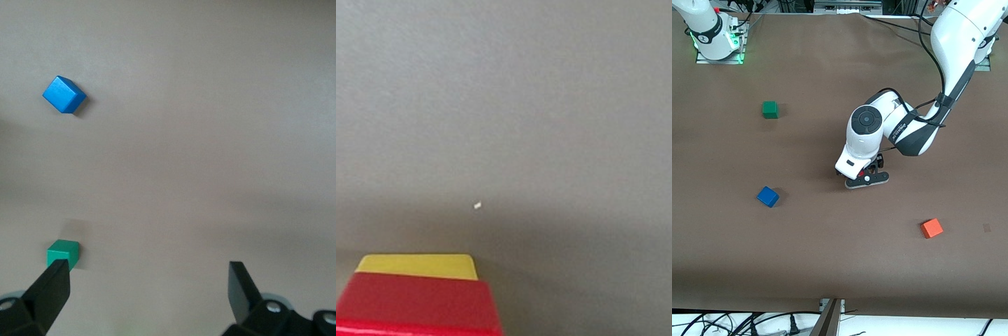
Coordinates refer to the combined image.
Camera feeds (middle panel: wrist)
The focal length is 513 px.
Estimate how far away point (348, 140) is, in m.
0.232
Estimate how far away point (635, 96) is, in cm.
23.1
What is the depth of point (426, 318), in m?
0.151
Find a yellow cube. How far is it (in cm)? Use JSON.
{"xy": [415, 266], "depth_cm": 21.4}
